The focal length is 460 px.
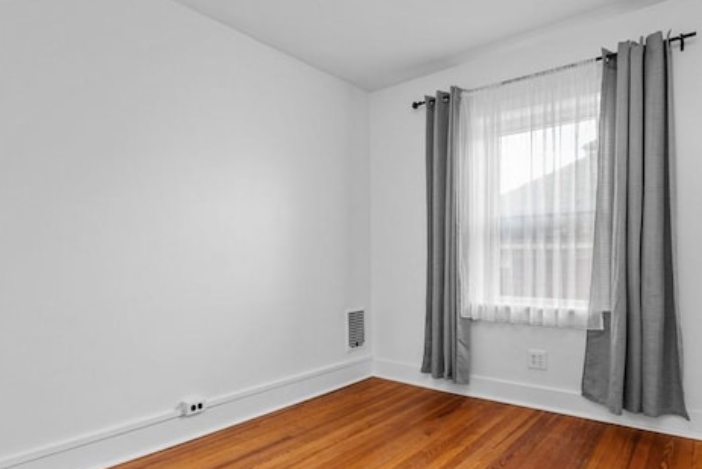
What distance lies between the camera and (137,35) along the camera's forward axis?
2567 millimetres

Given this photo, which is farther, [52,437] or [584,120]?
[584,120]

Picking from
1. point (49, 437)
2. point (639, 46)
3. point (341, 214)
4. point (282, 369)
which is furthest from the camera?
point (341, 214)

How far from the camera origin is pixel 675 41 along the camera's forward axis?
2.54 metres

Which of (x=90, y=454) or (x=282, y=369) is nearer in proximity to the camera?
(x=90, y=454)

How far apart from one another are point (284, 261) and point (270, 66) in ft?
4.40

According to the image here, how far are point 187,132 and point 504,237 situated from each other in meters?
2.13

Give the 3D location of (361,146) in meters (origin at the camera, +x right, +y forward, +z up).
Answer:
(0.10, 3.98, 0.74)

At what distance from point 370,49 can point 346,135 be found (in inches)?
29.6

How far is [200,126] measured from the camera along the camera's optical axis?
282 centimetres

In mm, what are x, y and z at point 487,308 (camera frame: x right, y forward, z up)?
(987, 3218, -537)

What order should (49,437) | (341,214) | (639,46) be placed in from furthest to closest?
(341,214)
(639,46)
(49,437)

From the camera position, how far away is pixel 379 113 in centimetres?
401

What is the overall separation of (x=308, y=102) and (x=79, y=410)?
2.45 metres

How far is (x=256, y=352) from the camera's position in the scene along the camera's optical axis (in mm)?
3031

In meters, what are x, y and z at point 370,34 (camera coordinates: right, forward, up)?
(0.14, 3.08, 1.29)

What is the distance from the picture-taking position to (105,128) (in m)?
2.41

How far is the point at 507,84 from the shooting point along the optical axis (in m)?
3.20

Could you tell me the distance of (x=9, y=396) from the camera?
2022mm

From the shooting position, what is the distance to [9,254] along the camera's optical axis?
2070 mm

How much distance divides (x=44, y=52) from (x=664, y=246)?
325 cm

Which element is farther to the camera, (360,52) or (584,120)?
(360,52)

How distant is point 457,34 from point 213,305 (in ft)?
7.64
